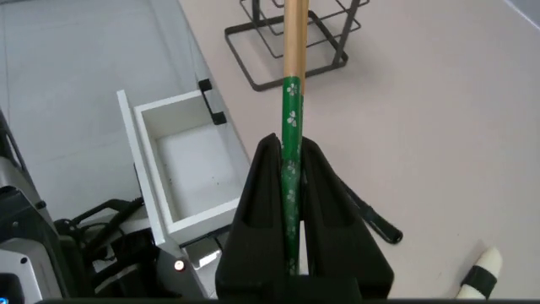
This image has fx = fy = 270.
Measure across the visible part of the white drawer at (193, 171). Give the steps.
Real size ~ 33.2 cm
Edges: (174, 97), (209, 231)
Size in the image = sqrt((209 - 174)**2 + (231 - 97)**2) = 138 px
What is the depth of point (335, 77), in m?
0.386
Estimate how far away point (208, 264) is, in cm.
75.6
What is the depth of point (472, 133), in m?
0.370
